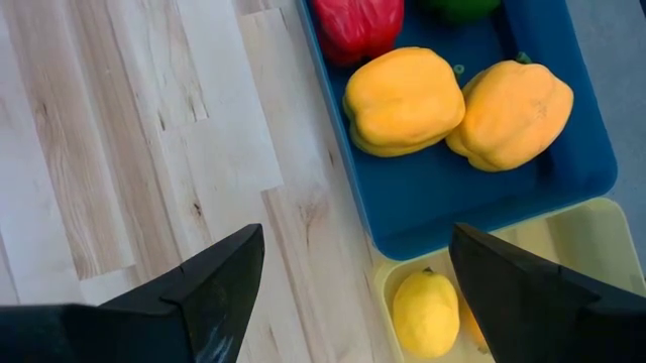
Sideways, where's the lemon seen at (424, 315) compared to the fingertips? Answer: Around 2.3 inches right.
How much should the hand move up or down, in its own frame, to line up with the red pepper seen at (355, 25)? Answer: Move the gripper 3.1 inches up.
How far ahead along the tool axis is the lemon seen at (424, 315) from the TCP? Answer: 3.6 inches.
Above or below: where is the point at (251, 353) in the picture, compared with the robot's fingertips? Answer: The point at (251, 353) appears below the robot's fingertips in the picture.
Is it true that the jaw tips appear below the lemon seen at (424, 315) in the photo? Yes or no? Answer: No.
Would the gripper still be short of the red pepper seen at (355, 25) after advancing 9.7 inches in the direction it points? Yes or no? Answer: No.
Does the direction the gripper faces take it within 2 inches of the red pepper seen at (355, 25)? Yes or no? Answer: No.
